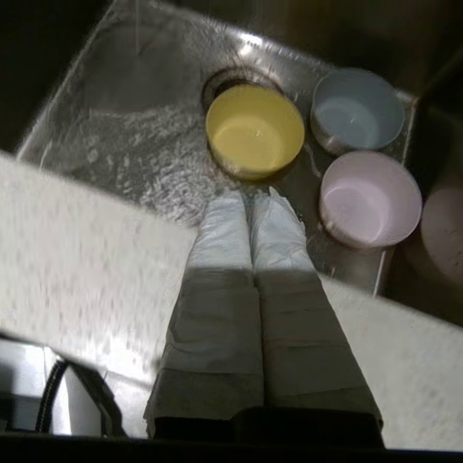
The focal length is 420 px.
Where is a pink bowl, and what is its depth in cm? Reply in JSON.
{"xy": [370, 199], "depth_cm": 46.1}
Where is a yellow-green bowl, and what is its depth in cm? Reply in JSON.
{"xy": [255, 130], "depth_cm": 49.4}
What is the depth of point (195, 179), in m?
0.494
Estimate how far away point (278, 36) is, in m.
0.576
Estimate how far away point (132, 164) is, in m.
0.492
